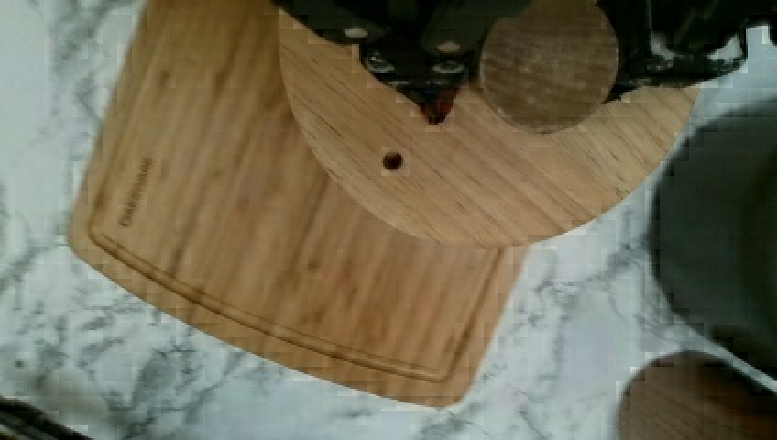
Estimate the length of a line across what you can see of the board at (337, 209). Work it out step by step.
True span ≈ 28.8 cm
Edge pixels: (109, 112), (510, 283)
Span in pixels = √((510 - 109)² + (283 - 112)²) = 436 px
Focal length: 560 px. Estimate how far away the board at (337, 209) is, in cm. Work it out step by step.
Depth = focal length × true span / span in pixels = 560 × 28.8 / 436 = 37.0 cm
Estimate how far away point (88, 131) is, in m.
0.401
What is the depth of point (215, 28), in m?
0.370
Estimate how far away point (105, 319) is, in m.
0.405
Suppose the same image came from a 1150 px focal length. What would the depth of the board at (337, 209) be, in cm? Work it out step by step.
Depth = focal length × true span / span in pixels = 1150 × 28.8 / 436 = 76.0 cm
